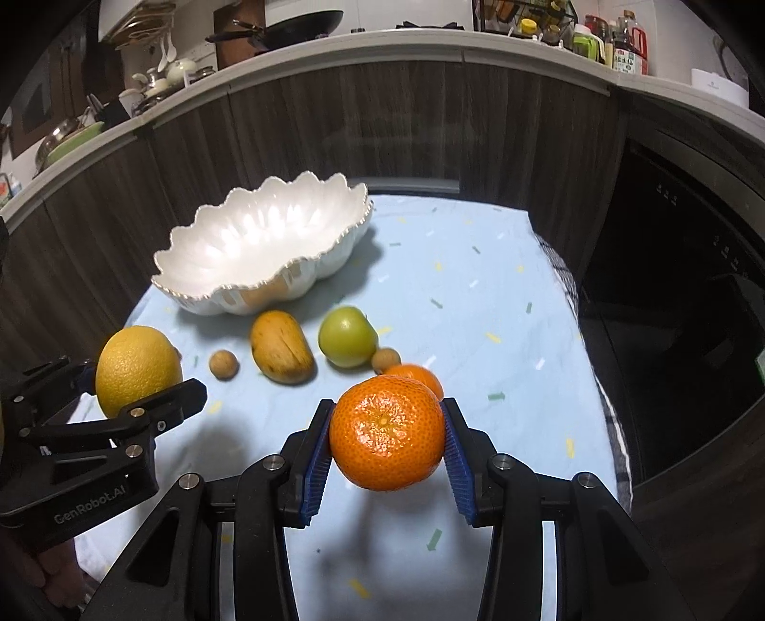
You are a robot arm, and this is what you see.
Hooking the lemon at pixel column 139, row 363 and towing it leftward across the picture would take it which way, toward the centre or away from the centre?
away from the centre

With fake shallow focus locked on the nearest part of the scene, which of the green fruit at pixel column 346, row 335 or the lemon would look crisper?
the lemon

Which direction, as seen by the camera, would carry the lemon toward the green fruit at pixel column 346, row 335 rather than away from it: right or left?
right

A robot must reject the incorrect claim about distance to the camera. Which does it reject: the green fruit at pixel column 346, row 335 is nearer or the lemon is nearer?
the green fruit is nearer

